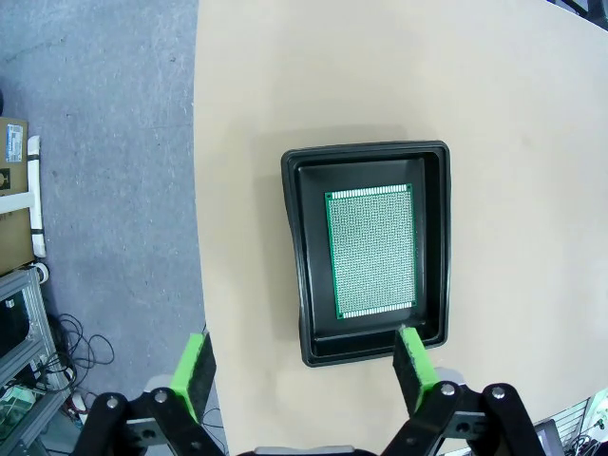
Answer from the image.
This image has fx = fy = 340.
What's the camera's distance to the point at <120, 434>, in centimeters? 8.0 cm
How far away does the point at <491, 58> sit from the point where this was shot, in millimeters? 282 mm
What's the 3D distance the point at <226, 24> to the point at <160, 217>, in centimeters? 99.3 cm
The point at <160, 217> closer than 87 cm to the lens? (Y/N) N
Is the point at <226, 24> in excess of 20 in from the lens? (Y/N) N
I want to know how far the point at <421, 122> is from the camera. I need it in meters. 0.289 m
